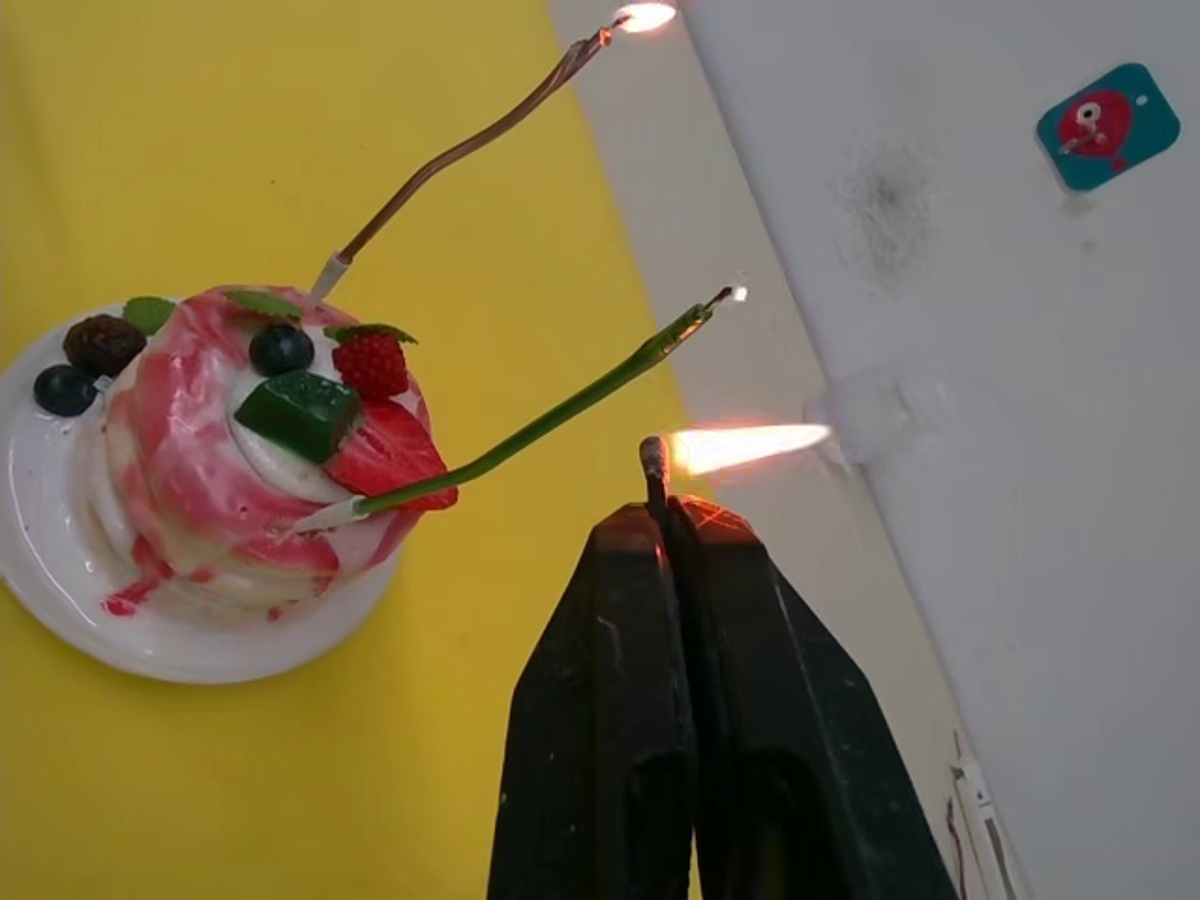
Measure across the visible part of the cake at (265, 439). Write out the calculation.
Real size ≈ 9.2 cm
Opposite edges: (79, 500), (419, 390)
Size in pixels = √((419 − 79)² + (500 − 390)²) = 357 px
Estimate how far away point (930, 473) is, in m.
0.623
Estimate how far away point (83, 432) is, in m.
0.199
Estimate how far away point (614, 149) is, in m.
0.528
